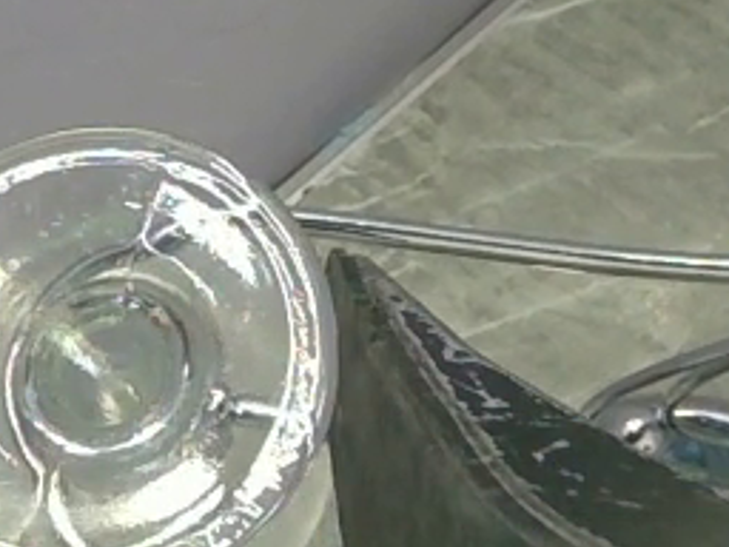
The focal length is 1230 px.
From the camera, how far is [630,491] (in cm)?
8.4

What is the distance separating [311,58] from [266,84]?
27 millimetres

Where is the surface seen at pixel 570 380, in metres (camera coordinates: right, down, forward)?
(0.077, 0.039, 0.502)

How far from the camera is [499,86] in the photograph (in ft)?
1.81

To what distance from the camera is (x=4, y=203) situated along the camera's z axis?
0.14 metres

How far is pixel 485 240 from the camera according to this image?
0.51 m

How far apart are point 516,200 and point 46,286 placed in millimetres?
407

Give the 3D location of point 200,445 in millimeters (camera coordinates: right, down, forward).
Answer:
(-19, 19, 138)

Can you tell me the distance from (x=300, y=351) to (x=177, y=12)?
31.5 centimetres

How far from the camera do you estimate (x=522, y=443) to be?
9.2 centimetres

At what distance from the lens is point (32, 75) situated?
1.308 ft

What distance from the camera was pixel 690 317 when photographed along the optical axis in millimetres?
508

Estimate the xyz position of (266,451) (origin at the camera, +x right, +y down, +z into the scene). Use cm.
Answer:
(-1.1, 1.9, 13.8)

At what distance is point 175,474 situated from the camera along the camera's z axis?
13.7 centimetres

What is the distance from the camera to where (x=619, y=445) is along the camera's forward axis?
0.09m
